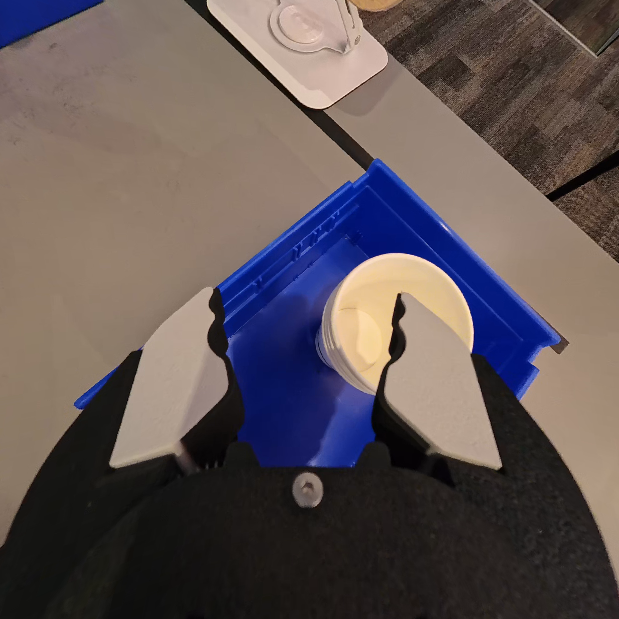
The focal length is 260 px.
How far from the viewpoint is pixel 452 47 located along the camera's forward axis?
145.5 centimetres

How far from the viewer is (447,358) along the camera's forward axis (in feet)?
0.28

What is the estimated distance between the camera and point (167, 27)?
0.34m

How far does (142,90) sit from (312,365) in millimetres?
386

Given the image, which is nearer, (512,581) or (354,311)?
(512,581)

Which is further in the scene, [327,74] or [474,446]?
[327,74]

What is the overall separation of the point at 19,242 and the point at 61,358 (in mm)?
129

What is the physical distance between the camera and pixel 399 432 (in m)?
0.07

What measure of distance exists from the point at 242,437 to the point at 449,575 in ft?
0.81

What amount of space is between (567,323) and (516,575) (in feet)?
1.39

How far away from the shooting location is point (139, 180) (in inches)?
11.51

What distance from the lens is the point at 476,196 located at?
1.167 feet

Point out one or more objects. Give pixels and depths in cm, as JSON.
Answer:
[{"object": "blue bin", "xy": [284, 402], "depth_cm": 26.6}, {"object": "grey desk", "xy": [140, 161], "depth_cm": 29.7}, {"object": "nested cups", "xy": [378, 301], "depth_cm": 20.1}]

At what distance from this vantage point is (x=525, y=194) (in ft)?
1.21

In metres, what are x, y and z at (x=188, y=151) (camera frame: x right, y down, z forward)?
(-0.143, -0.187, 0.308)

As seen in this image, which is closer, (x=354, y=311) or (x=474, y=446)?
(x=474, y=446)

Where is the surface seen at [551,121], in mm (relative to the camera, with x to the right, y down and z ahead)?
(1351, -1051, 1448)

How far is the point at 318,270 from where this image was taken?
0.30 m
